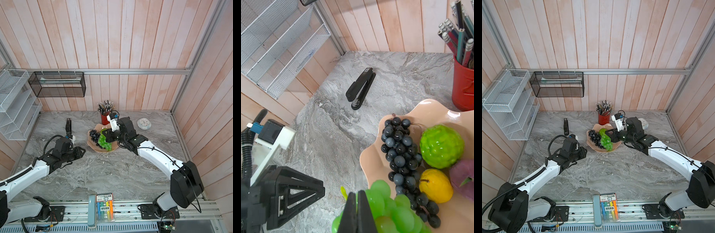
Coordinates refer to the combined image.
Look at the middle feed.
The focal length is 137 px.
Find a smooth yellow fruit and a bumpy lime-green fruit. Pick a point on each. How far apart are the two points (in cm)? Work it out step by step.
Smooth yellow fruit: at (436, 186), depth ≈ 21.5 cm
Bumpy lime-green fruit: at (441, 146), depth ≈ 21.8 cm
Offset in the image plane ≈ 5.9 cm
Depth offset = 21.8 − 21.5 = 0.3 cm
Straight-line distance = √(offset in the image plane² + depth offset²) = √(5.9² + 0.3²) = 5.9 cm
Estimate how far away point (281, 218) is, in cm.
20.1
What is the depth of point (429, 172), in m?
0.232
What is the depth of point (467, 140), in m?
0.247
